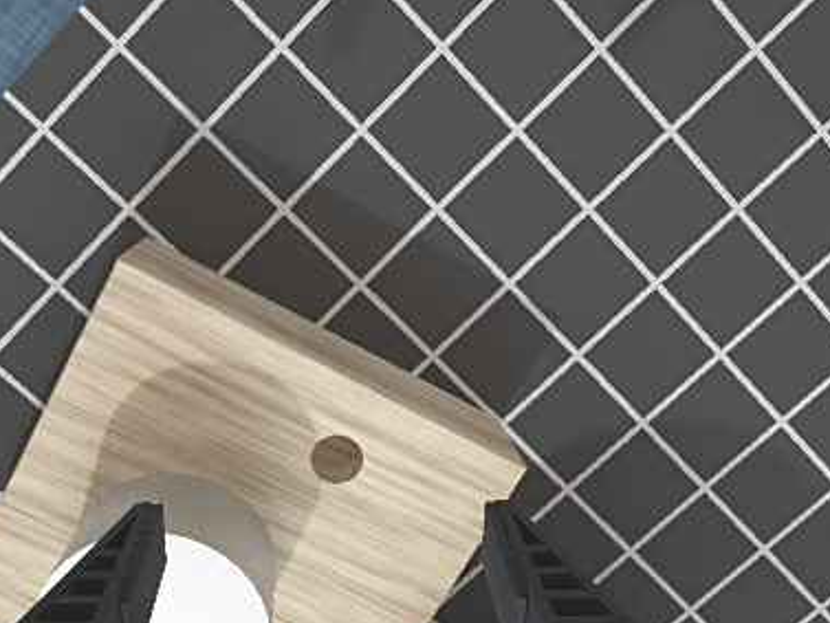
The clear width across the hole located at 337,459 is 0.012 m.
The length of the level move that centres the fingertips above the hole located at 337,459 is 0.011 m.
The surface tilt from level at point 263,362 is 0°.
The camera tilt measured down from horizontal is 76°.
